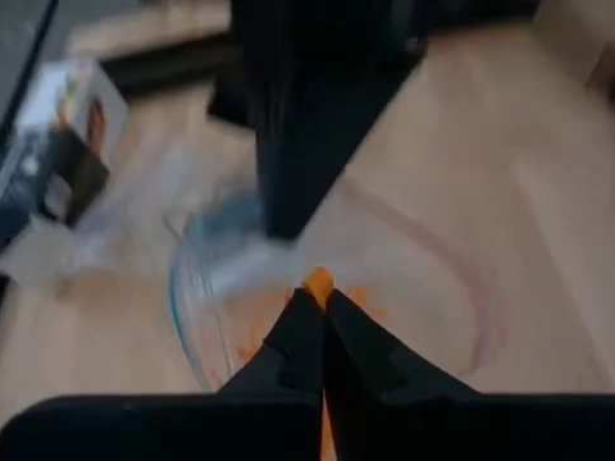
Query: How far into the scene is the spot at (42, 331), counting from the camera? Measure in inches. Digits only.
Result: 13.8
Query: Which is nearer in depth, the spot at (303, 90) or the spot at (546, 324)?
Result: spot at (303, 90)
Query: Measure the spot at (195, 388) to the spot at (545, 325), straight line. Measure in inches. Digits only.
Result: 9.9
